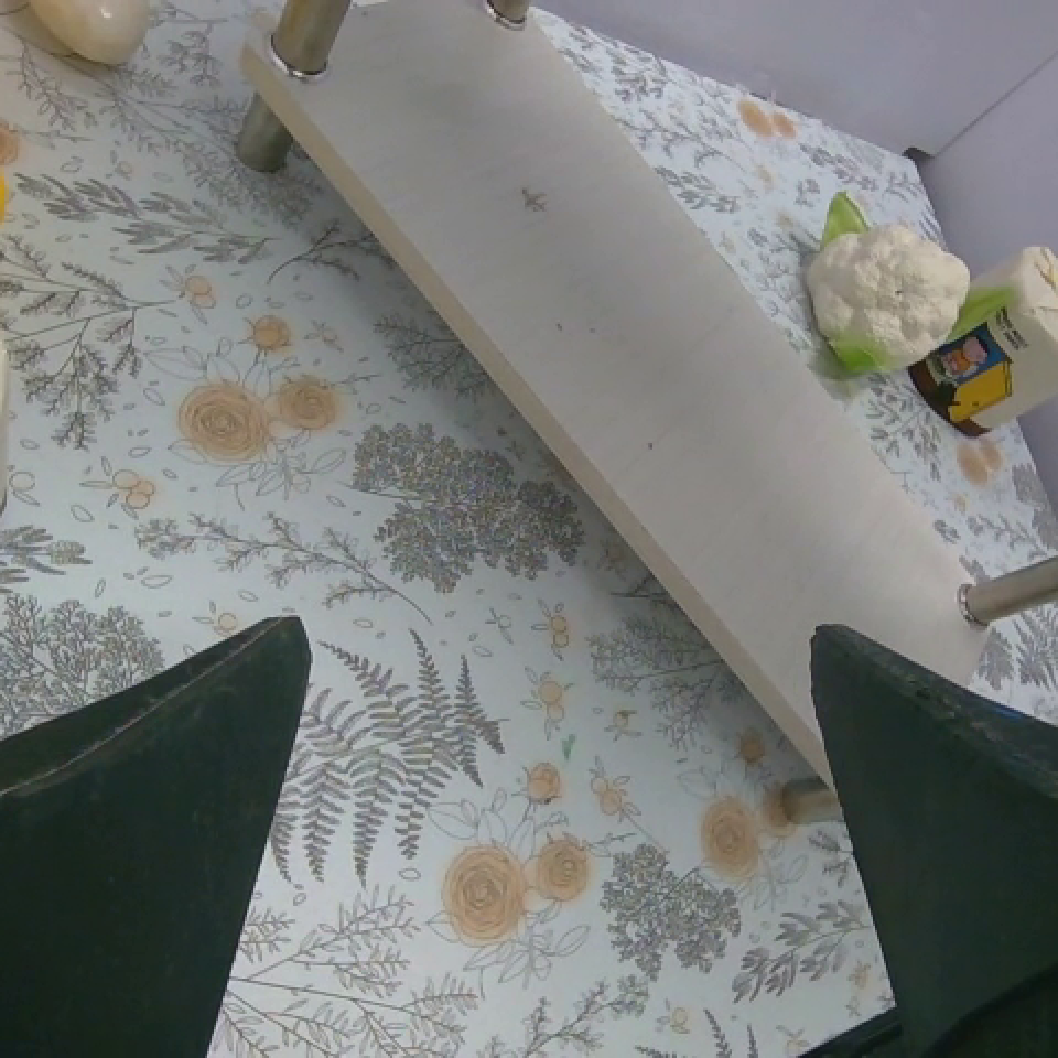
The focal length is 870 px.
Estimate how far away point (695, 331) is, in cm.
48.8
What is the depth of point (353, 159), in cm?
39.7
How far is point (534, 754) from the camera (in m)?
0.411
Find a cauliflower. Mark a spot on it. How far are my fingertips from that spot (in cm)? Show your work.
Where the fingertips would meet: pixel (556, 641), depth ≈ 14.9 cm
Cauliflower: pixel (887, 292), depth ≈ 63.4 cm
Ahead = object depth − fingertip depth = 63.4 − 14.9 = 48.5 cm
Right of the fingertips ≈ 23.9 cm
Down from the fingertips ≈ -19.8 cm
Straight-line distance = √(ahead² + right² + down²) = √(48.5² + 23.9² + (-19.8)²) = 57.6 cm
